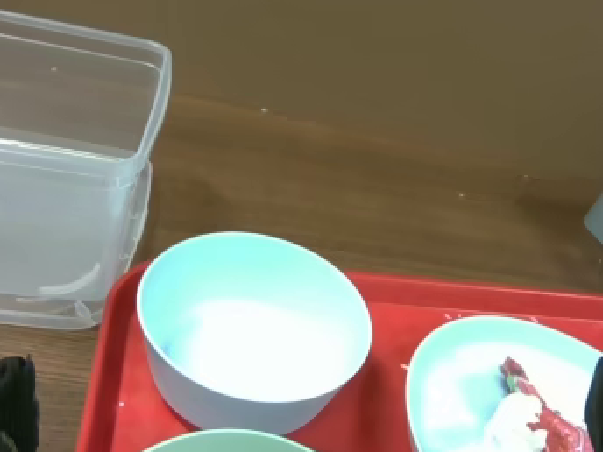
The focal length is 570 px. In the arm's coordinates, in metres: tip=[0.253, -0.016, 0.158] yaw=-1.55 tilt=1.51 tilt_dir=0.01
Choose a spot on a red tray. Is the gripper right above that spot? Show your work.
Red tray: pixel (130, 421)
Where the gripper would land: below the picture
Gap right in the picture ≈ -0.045 m
Gap up in the picture ≈ 0.112 m
Picture right, in the arm's axes = (cos(yaw), sin(yaw)) = (cos(-1.55), sin(-1.55)) = (0.021, -1.000)
Picture up, in the arm's axes = (-sin(yaw), cos(yaw)) = (1.000, 0.021)
Move = gap right × picture right + gap up × picture up = -0.045 × (0.021, -1.000) + 0.112 × (1.000, 0.021) = (0.111, 0.047) m
New position = tip + move = (0.253, -0.016) + (0.111, 0.047) = (0.364, 0.031) m
Length of the move = √(0.111² + 0.047²) = 0.121 m
Lined up (within 0.02 m)? 0.121 ≥ 0.02, so no
